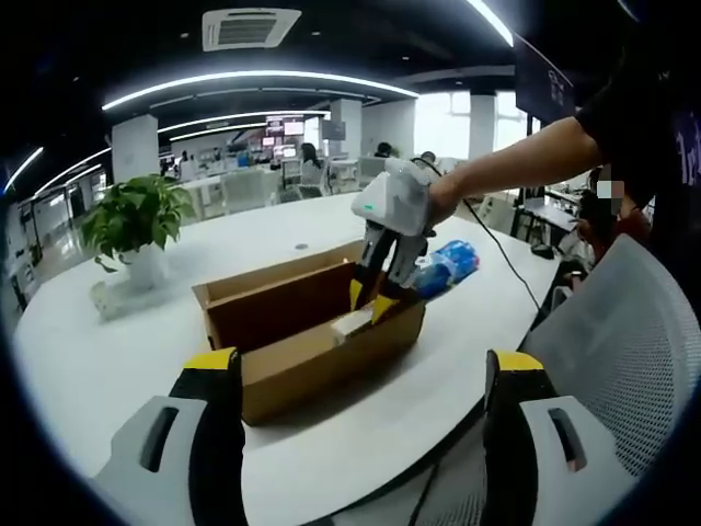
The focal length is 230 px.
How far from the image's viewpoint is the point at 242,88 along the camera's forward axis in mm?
3754

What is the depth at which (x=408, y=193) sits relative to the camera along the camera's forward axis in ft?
0.72

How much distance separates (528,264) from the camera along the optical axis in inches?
23.20

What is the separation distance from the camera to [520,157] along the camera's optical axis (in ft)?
0.74

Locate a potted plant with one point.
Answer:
(134, 225)

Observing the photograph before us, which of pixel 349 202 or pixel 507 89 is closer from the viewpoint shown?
pixel 349 202

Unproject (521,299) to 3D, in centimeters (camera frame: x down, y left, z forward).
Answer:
(10.5, -37.4, 44.0)

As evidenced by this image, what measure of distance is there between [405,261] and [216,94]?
6022 mm

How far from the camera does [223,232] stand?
805 mm

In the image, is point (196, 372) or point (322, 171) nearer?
point (196, 372)

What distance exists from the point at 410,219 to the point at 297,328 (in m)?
0.27

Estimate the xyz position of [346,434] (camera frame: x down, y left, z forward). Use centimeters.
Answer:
(21.3, 1.7, 21.5)

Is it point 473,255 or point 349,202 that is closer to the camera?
point 473,255

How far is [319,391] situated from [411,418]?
12.2 centimetres

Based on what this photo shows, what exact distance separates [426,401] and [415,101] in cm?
662.1

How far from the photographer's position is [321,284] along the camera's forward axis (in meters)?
0.39

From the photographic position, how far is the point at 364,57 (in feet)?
10.73

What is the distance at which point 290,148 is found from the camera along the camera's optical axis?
331.0cm
